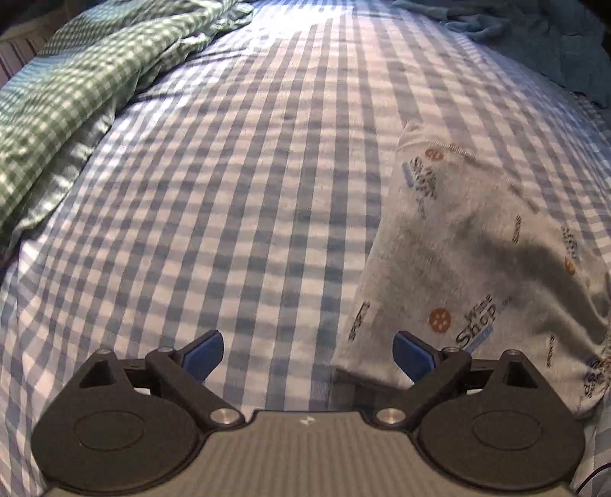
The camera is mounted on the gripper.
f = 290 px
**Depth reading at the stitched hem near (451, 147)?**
22 cm or so.

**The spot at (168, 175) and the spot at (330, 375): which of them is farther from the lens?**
The spot at (168, 175) is deeper.

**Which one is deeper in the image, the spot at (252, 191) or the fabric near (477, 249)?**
It's the spot at (252, 191).

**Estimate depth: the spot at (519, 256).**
I'd say 18 cm.

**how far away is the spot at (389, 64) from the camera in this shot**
Its depth is about 37 cm.

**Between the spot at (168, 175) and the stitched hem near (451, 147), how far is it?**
Around 29 cm.

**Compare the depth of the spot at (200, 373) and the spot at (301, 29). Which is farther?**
The spot at (301, 29) sits farther back.

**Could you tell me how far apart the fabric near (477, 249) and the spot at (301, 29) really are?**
It comes to 57 cm.

